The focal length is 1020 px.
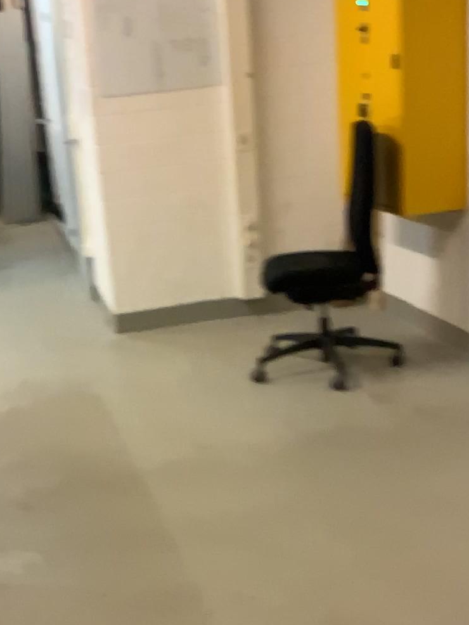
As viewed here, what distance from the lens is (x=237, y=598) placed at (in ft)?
9.18

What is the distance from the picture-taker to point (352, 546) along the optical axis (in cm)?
307

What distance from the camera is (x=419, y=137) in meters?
4.58

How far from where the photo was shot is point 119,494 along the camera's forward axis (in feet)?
11.6

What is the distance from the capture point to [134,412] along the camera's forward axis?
172 inches

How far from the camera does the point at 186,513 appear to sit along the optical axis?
3.37m

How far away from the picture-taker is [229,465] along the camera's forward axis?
3.74 m

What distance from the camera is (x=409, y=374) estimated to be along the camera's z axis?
4580 millimetres
